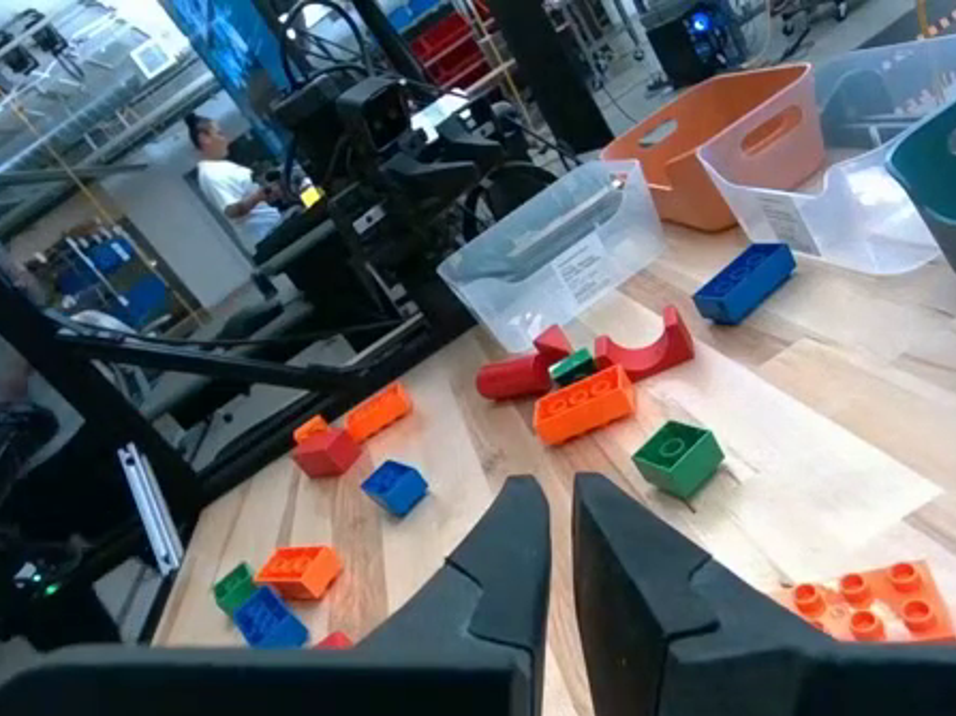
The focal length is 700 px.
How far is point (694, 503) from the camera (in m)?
0.340
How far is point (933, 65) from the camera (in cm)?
47.4
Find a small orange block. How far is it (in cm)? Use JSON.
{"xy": [298, 569], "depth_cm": 46.0}
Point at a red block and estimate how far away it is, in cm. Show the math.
Pixel: (651, 360)
Edges: (598, 369), (686, 329)
Span in pixels = sqrt((686 - 598)**2 + (369 - 329)**2) = 97 px
Real span ~ 6.2 cm
Depth = focal length * real span / span in pixels = 700 * 6.2 / 97 = 44.7 cm
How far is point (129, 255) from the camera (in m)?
3.960
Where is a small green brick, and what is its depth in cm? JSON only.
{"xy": [232, 590], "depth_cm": 47.8}
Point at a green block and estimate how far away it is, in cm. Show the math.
Pixel: (679, 458)
Edges: (653, 484), (706, 431)
Span in pixels = sqrt((706 - 653)**2 + (484 - 431)**2) = 75 px
Real span ~ 3.8 cm
Depth = focal length * real span / span in pixels = 700 * 3.8 / 75 = 35.5 cm
